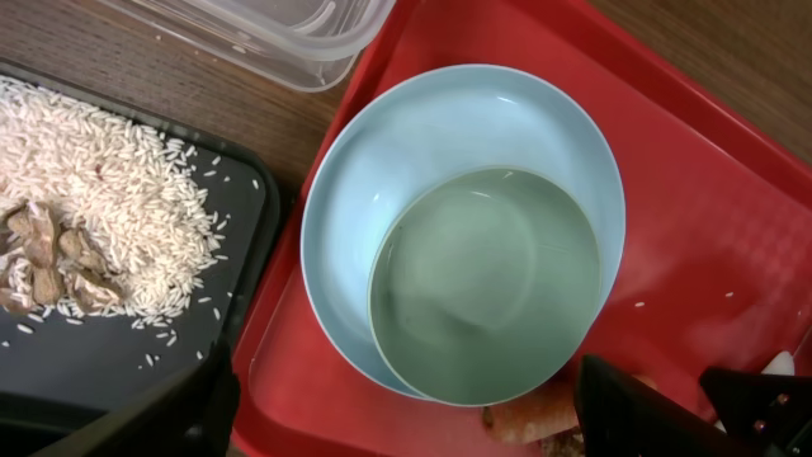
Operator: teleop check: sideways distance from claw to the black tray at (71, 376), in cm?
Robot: 17.1 cm left
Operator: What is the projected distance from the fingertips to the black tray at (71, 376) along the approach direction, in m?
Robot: ~0.083 m
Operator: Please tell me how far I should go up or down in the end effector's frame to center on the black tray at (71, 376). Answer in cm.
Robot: 8.7 cm down
